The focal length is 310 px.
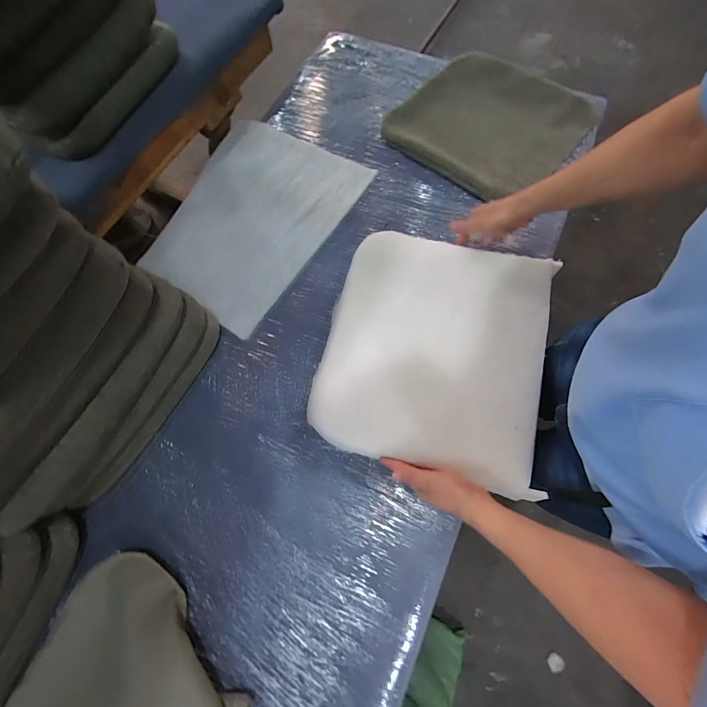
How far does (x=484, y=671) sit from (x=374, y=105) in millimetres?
1793

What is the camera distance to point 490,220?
1.874 feet

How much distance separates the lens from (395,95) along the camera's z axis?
36.30 inches

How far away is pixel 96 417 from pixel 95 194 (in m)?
0.585

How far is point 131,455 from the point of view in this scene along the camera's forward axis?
23.37 inches

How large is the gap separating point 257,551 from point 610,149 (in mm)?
812

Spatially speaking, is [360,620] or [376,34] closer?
[360,620]

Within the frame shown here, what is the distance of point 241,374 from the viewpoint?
2.166 ft

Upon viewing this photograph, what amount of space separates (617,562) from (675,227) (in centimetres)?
151.3

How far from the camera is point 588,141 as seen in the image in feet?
2.686

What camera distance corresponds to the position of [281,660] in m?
0.500

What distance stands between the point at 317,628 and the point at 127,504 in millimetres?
409

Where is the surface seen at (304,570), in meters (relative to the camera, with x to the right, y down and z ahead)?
(-0.086, 0.379, 0.540)

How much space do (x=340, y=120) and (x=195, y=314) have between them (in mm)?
727

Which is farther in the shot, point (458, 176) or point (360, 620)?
point (458, 176)

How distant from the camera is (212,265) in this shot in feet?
2.415

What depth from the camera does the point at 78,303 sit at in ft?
1.249

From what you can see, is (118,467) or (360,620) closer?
(360,620)

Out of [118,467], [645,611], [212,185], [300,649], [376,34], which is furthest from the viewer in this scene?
[376,34]

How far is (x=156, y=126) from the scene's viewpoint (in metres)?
0.837

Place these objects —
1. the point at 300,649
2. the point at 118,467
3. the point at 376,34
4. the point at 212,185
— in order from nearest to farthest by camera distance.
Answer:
1. the point at 300,649
2. the point at 118,467
3. the point at 212,185
4. the point at 376,34

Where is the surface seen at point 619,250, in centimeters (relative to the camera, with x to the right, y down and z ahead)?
(109.7, -42.4, 127.9)

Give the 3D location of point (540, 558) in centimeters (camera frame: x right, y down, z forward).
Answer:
(20.7, 22.7, 34.4)
